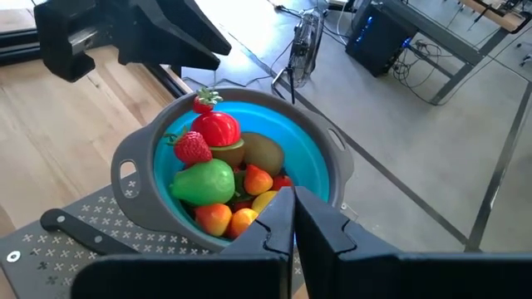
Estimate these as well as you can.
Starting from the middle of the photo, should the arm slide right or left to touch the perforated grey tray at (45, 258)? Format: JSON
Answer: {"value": "left"}
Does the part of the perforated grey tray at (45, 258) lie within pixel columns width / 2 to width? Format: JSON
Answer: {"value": "no"}
